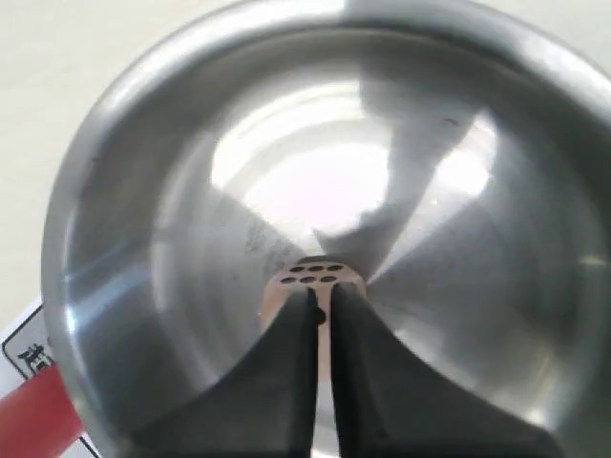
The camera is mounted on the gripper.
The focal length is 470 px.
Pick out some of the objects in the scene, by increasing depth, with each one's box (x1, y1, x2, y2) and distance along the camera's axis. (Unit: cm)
- stainless steel bowl: [42, 0, 611, 458]; 14.5 cm
- red object: [0, 366, 83, 458]; 18.3 cm

